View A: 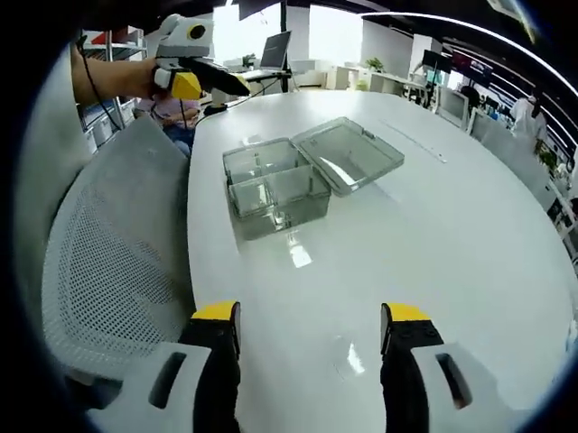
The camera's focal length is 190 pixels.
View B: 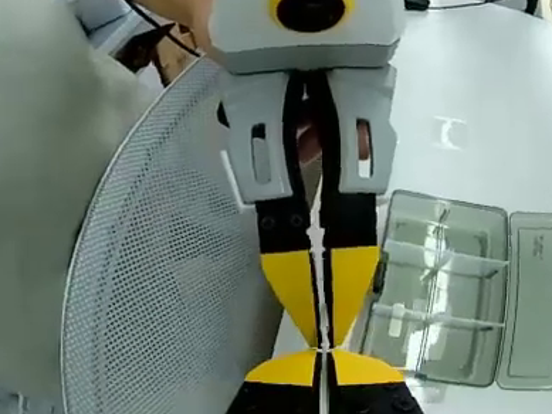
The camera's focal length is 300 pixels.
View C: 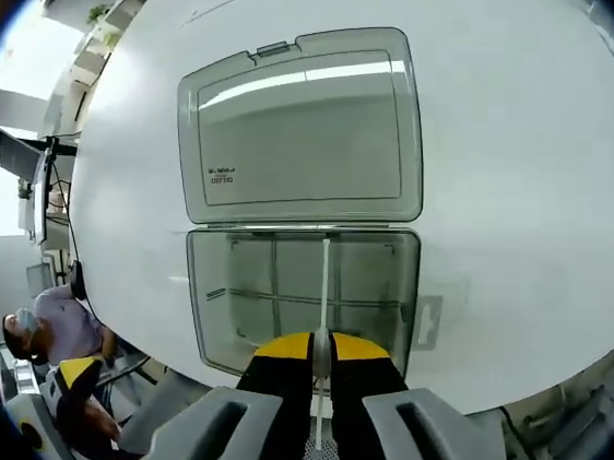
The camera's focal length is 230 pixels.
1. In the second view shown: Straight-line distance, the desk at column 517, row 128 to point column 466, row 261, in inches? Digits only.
9.6
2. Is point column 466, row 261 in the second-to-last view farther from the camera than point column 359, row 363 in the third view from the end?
Yes
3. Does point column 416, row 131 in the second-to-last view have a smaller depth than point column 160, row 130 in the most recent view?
No
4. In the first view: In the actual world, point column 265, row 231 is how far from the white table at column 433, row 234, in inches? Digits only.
9.4
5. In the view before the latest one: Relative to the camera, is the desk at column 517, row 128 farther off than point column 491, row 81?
No
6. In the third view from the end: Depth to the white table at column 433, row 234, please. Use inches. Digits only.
9.3
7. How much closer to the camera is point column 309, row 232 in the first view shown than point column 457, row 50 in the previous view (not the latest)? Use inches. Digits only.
6.2
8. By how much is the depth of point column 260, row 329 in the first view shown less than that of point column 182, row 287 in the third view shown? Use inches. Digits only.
2.6
